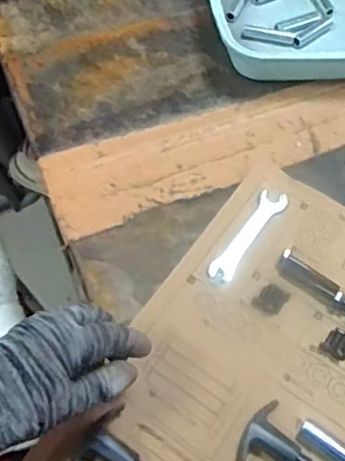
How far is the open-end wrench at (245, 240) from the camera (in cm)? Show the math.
Edge pixels: (281, 193), (215, 283)
Actual span across the line of sight ≈ 10.7 cm
Span in the image = √((281 − 215)² + (283 − 193)²) = 112 px
Focal length ≈ 590 px
Depth = focal length × actual span ÷ span in the image = 590 × 10.7 ÷ 112 = 56.4 cm
